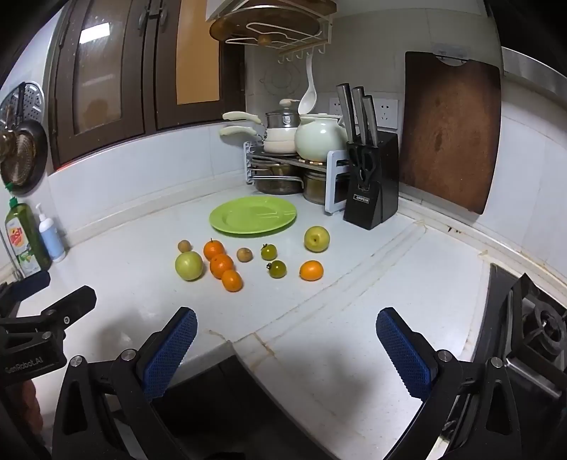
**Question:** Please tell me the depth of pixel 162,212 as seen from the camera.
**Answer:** Estimated at 0.618 m.

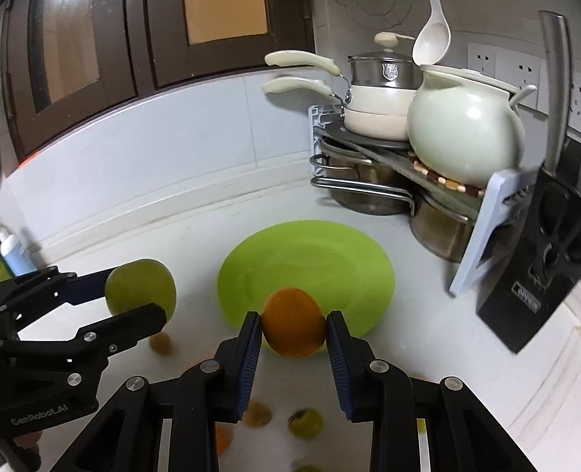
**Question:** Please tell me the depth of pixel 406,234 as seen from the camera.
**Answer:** Estimated at 0.386 m.

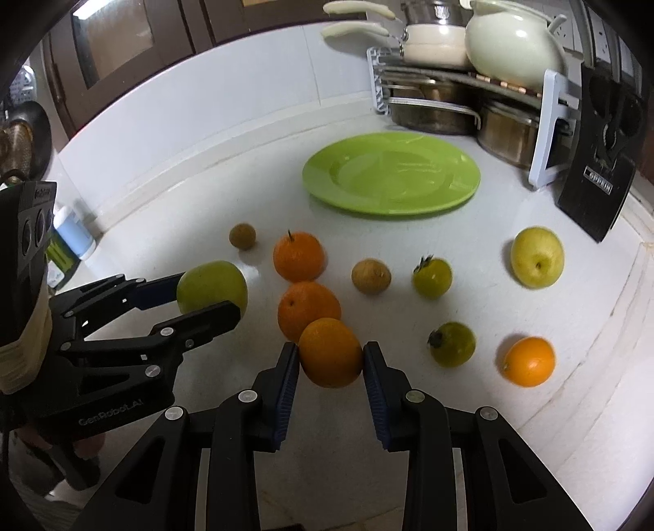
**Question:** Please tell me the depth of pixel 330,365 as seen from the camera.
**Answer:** Estimated at 0.109 m.

